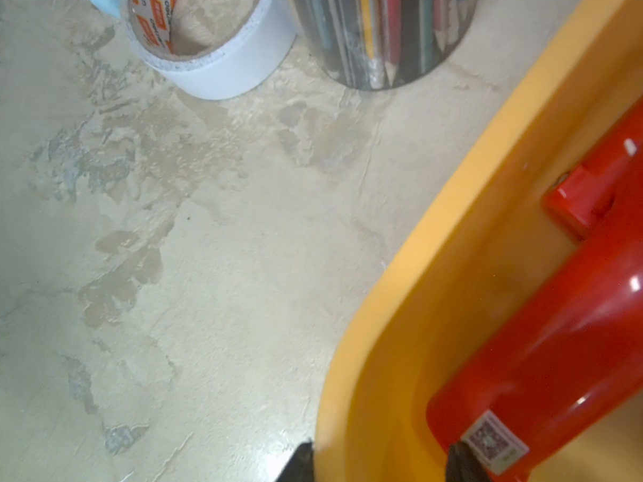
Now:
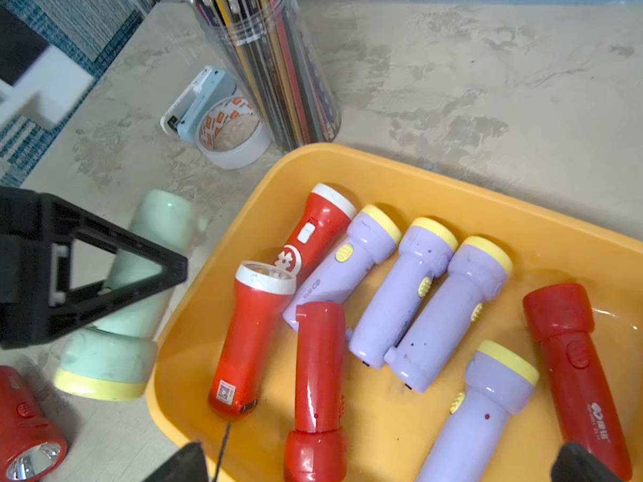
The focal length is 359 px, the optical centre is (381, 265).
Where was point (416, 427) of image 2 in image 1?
out of view
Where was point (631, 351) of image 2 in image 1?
out of view
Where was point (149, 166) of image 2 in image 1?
[49, 66]
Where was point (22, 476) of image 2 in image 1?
out of view
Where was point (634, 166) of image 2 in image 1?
out of view
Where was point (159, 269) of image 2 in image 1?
moved
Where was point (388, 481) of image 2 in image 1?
out of view
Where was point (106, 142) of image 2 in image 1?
out of view
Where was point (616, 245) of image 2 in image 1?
out of view
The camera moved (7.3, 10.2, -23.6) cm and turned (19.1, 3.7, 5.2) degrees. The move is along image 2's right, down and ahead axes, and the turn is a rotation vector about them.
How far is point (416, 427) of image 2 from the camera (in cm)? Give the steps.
In image 1: out of view, so can't triangulate
Depth ~ 28.7 cm
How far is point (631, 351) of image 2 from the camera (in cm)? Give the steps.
In image 1: out of view, so can't triangulate
Depth ~ 27.7 cm
